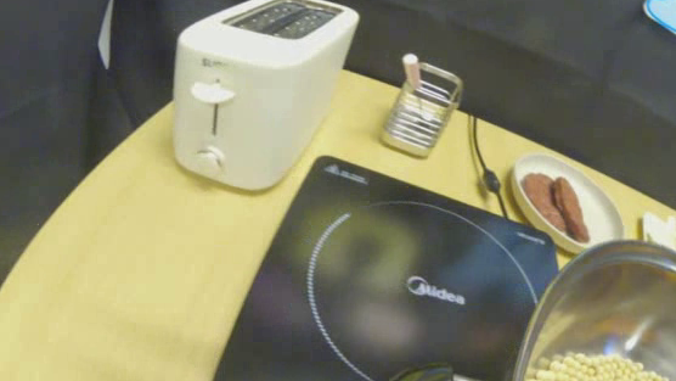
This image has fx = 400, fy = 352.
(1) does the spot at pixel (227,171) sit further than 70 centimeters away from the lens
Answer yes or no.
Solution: no
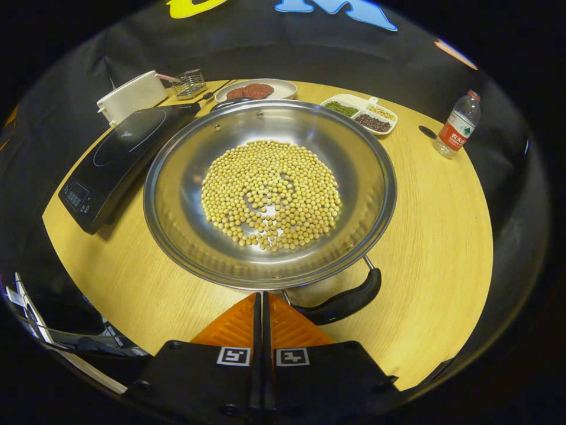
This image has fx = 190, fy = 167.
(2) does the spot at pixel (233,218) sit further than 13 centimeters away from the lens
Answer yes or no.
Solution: yes
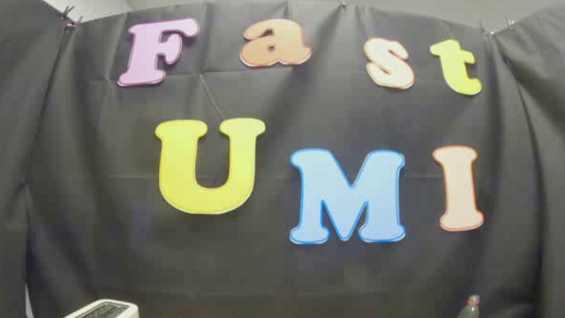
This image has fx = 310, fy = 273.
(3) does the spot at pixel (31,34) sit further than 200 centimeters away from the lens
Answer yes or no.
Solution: no
